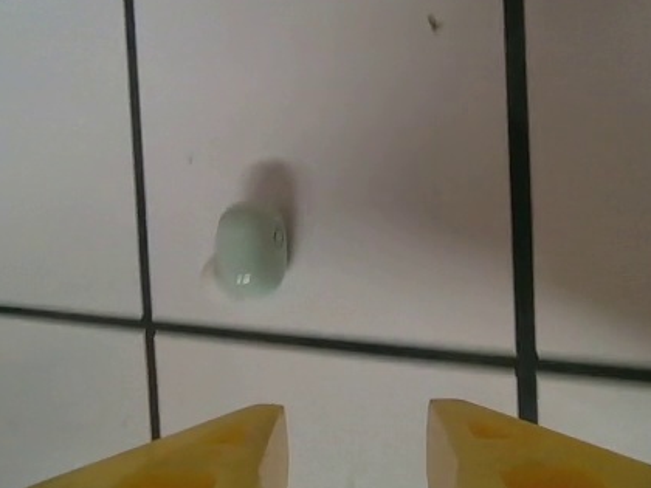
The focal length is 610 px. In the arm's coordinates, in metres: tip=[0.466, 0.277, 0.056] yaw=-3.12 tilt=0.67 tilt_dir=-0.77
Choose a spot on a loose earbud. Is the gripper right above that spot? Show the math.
Loose earbud: pixel (253, 250)
Spot straight below the gripper: (444, 374)
Offset right in the image ≈ -0.038 m
Offset up in the image ≈ 0.026 m
Image right, in the arm's axes = (cos(yaw), sin(yaw)) = (cos(-3.12), sin(-3.12)) = (-1.000, -0.022)
Image up, in the arm's axes = (-sin(yaw), cos(yaw)) = (0.022, -1.000)
Move = offset right * image right + offset up * image up = -0.038 * (-1.000, -0.022) + 0.026 * (0.022, -1.000) = (0.039, -0.025) m
Goal = tip + move = (0.466, 0.277) + (0.039, -0.025) = (0.505, 0.252) m
Distance to move = sqrt(0.039^2 + (-0.025)^2) = 0.046 m
Lined up (within 0.02 m)? 0.046 >= 0.02, so no
